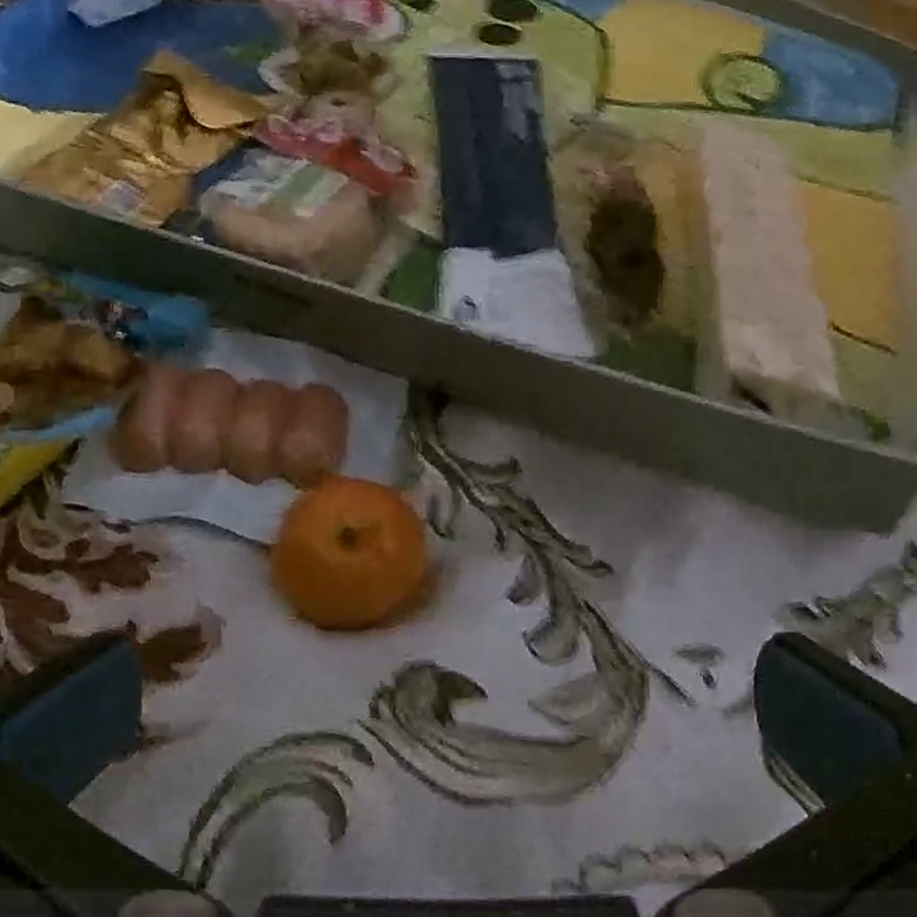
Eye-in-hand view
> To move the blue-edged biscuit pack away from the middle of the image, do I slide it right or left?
left
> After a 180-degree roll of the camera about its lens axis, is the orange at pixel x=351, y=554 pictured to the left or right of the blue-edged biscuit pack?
left
